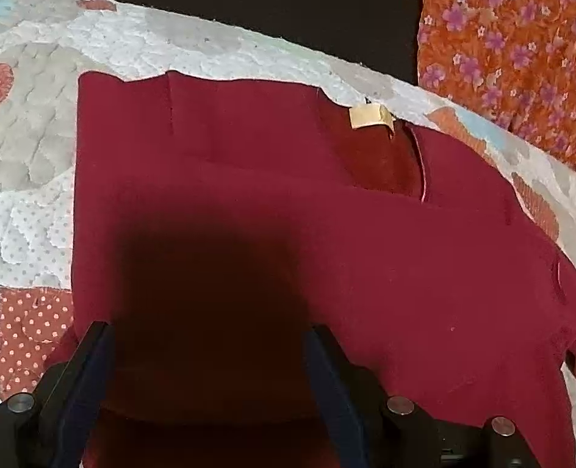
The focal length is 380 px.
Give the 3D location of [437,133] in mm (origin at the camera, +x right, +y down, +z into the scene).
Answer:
(137, -88, 313)

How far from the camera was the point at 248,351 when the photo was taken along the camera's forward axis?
14.6 cm

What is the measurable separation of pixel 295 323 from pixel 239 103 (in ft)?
0.478

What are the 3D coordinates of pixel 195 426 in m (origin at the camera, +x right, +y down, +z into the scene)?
(-0.033, 0.075, 0.129)

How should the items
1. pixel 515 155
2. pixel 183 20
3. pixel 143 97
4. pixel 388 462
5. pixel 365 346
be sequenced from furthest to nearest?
1. pixel 515 155
2. pixel 183 20
3. pixel 143 97
4. pixel 365 346
5. pixel 388 462

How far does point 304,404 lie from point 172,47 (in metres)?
0.264

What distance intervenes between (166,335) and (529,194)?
1.436 ft

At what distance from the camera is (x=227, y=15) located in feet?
1.104

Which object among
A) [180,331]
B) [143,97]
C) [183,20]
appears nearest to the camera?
[180,331]

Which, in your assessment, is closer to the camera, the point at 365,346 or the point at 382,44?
the point at 365,346

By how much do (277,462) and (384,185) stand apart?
187 mm

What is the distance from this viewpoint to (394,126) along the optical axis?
297mm

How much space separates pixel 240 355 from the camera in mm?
145

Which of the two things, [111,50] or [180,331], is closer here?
[180,331]

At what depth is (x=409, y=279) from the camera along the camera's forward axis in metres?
0.200

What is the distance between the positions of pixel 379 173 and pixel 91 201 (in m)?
0.188

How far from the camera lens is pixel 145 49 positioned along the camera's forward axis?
248mm

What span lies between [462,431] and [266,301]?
0.100m

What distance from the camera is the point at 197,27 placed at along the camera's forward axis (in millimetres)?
301

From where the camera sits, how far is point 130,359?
0.129 meters

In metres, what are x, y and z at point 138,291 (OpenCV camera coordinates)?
(-0.059, 0.023, 0.141)

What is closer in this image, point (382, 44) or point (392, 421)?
point (392, 421)

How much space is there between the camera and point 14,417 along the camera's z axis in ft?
0.188
